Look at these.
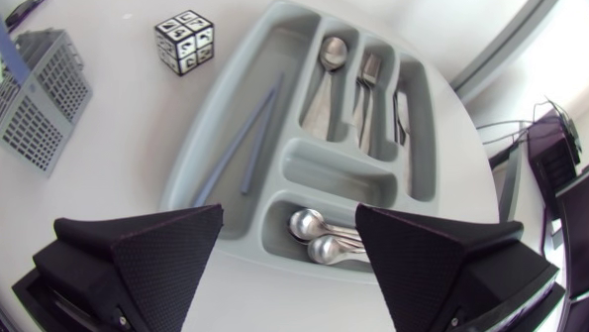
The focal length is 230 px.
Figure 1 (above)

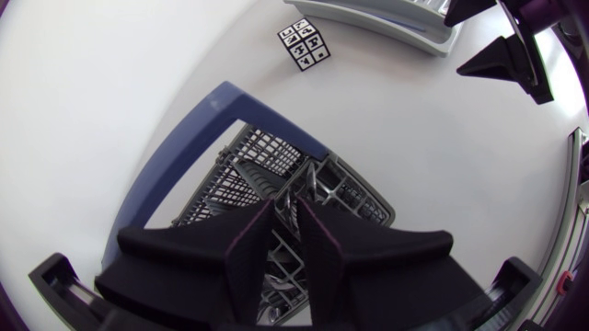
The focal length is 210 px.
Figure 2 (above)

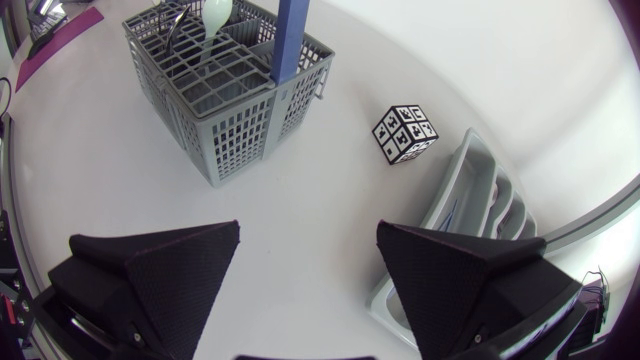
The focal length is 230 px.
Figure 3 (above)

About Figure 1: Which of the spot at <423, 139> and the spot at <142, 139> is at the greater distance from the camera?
spot at <423, 139>

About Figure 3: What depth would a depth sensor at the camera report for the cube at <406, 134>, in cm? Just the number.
27.2

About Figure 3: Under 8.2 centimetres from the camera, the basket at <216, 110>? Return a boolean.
false

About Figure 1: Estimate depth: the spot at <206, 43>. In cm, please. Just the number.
24.8

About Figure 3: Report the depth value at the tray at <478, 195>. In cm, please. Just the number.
30.3

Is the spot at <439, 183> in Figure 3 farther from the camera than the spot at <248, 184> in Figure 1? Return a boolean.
true

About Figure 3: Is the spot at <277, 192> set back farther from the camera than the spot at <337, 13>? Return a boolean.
false

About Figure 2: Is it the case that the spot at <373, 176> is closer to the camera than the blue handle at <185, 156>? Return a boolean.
false

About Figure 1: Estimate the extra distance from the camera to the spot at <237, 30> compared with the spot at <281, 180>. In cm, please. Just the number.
12.2

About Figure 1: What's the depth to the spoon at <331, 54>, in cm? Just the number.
31.1

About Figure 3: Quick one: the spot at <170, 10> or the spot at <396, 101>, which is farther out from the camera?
spot at <396, 101>

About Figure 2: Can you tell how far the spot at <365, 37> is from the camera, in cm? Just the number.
31.2

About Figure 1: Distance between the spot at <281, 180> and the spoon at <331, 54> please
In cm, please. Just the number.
22.6

